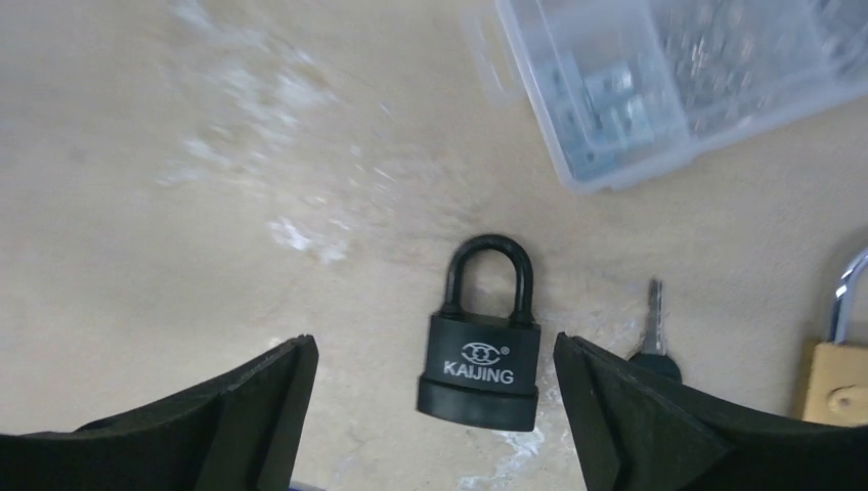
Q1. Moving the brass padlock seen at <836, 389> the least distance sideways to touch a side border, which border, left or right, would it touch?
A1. right

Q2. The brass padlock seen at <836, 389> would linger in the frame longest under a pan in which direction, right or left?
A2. right

